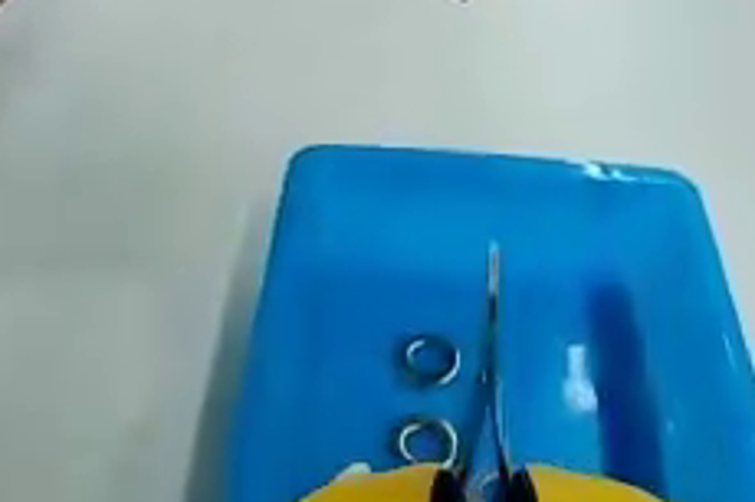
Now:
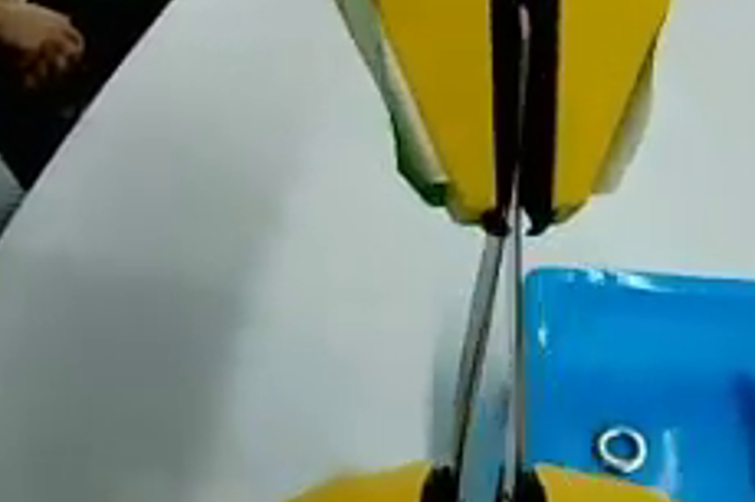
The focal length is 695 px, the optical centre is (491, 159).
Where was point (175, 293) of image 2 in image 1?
[15, 201]
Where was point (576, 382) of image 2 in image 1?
[395, 281]
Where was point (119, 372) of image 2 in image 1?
out of view
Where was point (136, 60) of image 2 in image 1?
out of view
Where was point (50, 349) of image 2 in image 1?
out of view
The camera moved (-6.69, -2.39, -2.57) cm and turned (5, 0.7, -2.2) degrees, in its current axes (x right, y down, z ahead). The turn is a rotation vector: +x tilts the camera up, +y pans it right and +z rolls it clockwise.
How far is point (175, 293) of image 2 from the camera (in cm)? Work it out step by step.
Match in image 1: (15, 201)
Lens distortion: too large to triangulate
Depth by eye ~ 24.7 cm
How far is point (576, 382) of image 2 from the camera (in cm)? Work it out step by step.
Match in image 1: (395, 281)
Lens distortion: too large to triangulate
Depth by eye ~ 24.4 cm
